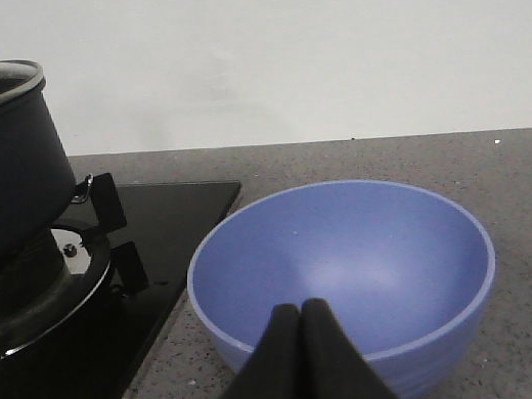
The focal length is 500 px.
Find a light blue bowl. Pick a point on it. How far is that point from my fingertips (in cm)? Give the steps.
Where the fingertips would meet: at (305, 339), depth ≈ 11.7 cm
Light blue bowl: at (399, 260), depth ≈ 30.7 cm
Ahead = object depth − fingertip depth = 30.7 − 11.7 = 19.0 cm
Right of the fingertips ≈ 5.9 cm
Down from the fingertips ≈ 0.3 cm
Straight-line distance = √(ahead² + right² + down²) = √(19.0² + 5.9² + 0.3²) = 19.9 cm
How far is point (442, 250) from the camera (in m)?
0.281
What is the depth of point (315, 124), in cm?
57.4
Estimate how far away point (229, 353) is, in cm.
21.1
